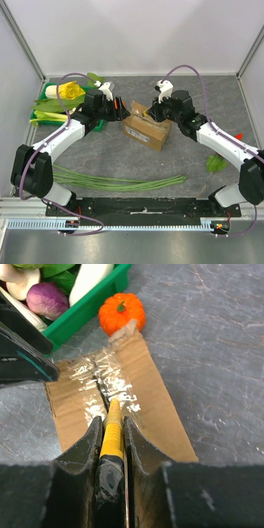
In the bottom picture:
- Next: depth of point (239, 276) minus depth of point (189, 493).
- The additional distance from the camera to point (239, 276), beyond point (189, 493), is 36.0 centimetres.
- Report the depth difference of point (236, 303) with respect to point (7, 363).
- Along the optical axis, point (236, 303) is offset behind point (7, 363) by 21.7 centimetres.
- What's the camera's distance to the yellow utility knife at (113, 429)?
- The camera depth at the yellow utility knife at (113, 429) is 11.9 centimetres.
